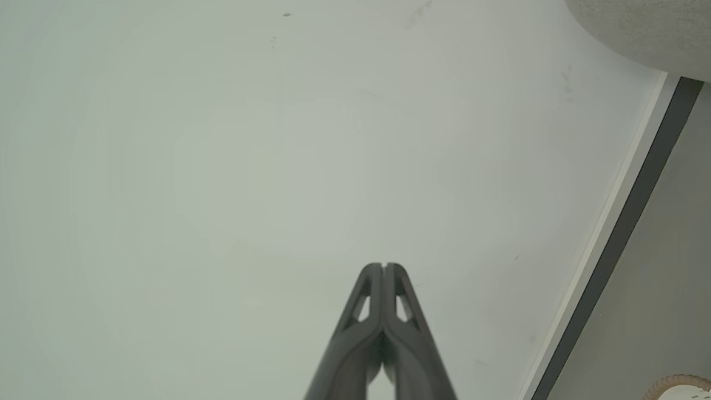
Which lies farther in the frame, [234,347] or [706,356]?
[234,347]

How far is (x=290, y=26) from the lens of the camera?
0.498 meters

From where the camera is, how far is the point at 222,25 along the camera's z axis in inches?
19.75

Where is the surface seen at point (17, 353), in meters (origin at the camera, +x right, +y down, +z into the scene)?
(-0.688, 0.309, 0.723)

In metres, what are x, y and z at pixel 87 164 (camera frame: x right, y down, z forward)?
(-0.401, -0.051, 0.577)

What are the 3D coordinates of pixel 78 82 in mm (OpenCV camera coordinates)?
(-374, -157, 533)

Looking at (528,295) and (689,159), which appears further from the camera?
(528,295)

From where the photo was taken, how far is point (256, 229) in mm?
610

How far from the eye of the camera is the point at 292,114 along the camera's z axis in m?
0.539

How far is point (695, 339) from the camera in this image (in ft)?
1.461

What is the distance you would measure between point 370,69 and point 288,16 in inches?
4.69

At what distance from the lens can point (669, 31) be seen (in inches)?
9.21

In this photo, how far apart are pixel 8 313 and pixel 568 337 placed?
109.0 cm

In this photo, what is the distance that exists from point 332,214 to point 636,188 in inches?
19.45

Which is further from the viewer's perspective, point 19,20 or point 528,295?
point 528,295

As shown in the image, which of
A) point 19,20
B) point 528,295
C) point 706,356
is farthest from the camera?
point 528,295

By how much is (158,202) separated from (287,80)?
0.284 meters

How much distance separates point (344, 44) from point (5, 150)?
1.713 ft

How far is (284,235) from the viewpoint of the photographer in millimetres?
612

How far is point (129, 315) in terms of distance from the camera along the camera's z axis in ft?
2.249

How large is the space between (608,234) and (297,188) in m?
0.531

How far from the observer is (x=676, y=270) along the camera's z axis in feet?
1.644

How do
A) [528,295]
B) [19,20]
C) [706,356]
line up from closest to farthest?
[706,356] < [19,20] < [528,295]
